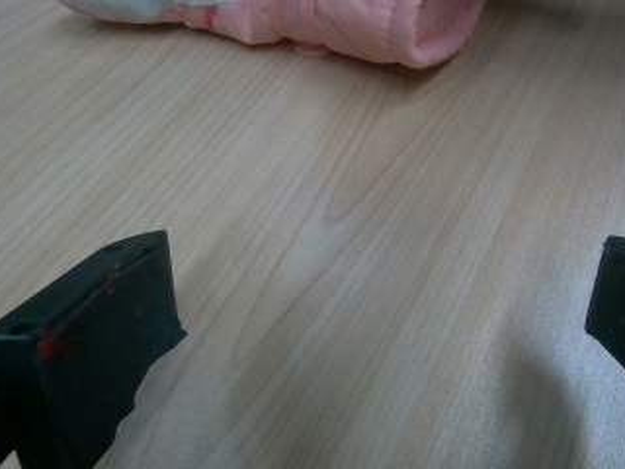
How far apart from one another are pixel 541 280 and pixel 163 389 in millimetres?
107

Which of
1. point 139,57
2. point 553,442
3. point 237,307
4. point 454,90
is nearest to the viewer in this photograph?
point 553,442

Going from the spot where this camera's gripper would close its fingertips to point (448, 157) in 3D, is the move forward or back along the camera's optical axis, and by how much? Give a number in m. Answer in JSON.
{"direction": "forward", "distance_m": 0.027}

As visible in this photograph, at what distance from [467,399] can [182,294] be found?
0.278 feet

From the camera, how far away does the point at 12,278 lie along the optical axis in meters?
0.14

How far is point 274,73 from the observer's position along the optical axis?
17.6 cm

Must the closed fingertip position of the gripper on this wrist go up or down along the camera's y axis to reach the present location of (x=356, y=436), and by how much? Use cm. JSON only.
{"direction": "down", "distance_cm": 4.1}

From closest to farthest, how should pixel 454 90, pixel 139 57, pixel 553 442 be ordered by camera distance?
1. pixel 553 442
2. pixel 454 90
3. pixel 139 57

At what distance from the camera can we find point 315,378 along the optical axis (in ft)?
0.36

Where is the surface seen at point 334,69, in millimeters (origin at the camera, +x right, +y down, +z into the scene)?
(9, -67, 172)

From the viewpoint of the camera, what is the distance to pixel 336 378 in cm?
10.9

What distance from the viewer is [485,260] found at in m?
0.12

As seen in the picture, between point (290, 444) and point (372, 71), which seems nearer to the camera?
point (290, 444)

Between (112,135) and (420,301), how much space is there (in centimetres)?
13.4

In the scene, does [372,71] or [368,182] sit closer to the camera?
[368,182]

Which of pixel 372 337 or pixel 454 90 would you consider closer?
pixel 372 337

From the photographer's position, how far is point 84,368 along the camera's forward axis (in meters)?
0.07

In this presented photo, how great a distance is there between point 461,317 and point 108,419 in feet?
0.28

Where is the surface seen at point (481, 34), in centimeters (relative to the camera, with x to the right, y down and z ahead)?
(7.0, -8.3, 17.0)

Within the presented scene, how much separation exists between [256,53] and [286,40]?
0.01 m

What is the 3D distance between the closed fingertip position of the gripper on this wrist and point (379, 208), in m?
0.03

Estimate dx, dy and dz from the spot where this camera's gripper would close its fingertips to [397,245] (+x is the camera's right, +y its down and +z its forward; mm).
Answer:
(8, -4, 14)

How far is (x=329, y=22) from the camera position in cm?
14.9

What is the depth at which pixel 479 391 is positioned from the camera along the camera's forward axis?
0.10 m

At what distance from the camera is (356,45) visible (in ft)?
0.50

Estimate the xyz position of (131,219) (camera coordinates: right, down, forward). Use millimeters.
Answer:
(-60, -5, 147)

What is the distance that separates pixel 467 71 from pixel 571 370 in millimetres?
114
